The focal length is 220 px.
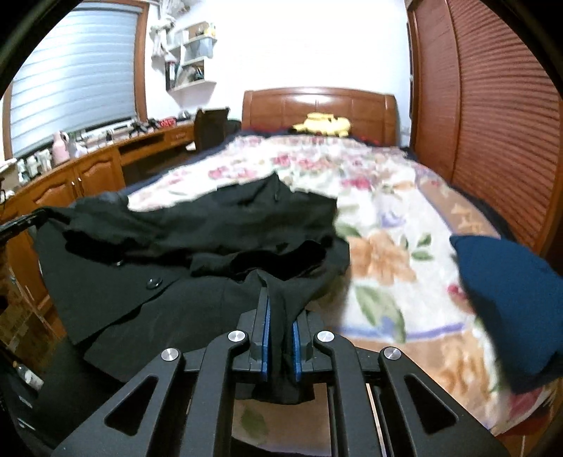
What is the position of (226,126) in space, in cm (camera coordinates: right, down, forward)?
(-47.6, -96.1, 175.7)

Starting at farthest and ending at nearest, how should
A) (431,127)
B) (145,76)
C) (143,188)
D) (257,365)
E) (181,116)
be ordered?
(181,116) → (145,76) → (431,127) → (143,188) → (257,365)

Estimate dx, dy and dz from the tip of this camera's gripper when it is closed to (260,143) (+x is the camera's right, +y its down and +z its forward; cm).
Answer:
(-15.6, -76.9, 153.6)

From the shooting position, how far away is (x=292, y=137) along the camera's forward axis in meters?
1.689

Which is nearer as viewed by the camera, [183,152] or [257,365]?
[257,365]

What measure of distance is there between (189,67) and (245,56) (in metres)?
0.608

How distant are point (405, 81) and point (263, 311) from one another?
2.421m

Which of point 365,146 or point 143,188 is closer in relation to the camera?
point 143,188

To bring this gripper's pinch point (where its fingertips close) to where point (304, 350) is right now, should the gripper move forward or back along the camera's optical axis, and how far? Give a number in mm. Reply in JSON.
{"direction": "back", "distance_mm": 59}

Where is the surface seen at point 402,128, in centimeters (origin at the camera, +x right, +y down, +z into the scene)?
(122.9, -105.2, 174.7)

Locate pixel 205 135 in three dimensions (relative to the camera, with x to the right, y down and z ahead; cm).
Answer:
(-56.8, -75.2, 148.7)

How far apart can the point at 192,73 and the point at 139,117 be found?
0.731m

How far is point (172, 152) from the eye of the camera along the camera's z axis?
173.0cm

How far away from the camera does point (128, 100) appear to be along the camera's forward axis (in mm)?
1401

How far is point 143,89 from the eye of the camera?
4.806 ft

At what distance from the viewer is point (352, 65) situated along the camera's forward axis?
1.547 meters

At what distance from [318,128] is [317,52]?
0.887 m

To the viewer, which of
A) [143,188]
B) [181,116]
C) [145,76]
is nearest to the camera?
[143,188]

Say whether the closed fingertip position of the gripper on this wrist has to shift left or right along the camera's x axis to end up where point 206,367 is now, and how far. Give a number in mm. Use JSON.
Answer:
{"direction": "left", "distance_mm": 24}

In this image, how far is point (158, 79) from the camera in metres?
1.609

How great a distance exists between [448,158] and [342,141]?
0.965 metres

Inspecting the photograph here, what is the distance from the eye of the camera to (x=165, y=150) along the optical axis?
5.344ft

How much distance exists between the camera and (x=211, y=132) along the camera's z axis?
1.547 m

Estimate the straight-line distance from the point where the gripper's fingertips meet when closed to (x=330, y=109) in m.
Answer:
2.092

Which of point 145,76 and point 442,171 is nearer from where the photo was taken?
point 442,171

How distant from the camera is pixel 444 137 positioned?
0.818 metres

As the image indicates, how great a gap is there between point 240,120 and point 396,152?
1575 millimetres
